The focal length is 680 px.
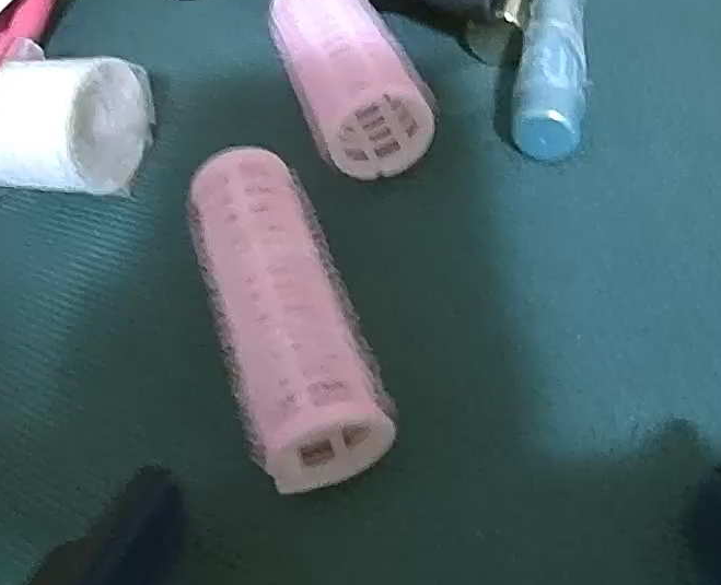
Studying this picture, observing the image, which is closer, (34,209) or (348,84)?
(348,84)

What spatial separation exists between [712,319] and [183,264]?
0.413ft

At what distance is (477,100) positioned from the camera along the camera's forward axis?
0.183 meters

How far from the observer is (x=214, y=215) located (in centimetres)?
13.6

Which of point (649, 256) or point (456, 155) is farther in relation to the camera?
point (456, 155)

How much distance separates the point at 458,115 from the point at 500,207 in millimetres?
36

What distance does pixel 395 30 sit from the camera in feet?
0.678

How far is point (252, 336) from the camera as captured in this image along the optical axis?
0.385 feet

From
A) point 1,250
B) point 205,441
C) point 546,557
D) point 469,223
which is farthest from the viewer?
point 1,250

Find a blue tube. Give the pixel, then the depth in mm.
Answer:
[549,51], 160 mm

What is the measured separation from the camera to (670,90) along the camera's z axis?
0.576 feet

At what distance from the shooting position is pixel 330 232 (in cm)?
16.3

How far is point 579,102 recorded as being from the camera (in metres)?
0.155

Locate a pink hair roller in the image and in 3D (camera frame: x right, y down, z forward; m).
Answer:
(289, 327), at (-0.012, 0.006, 0.116)

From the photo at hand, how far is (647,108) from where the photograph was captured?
0.172m

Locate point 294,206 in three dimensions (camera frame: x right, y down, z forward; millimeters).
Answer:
(-14, -18, 137)

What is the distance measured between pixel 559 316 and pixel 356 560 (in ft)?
0.218

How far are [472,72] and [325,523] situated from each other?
0.441 feet

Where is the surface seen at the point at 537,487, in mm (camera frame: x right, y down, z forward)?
(33, 37, 120)
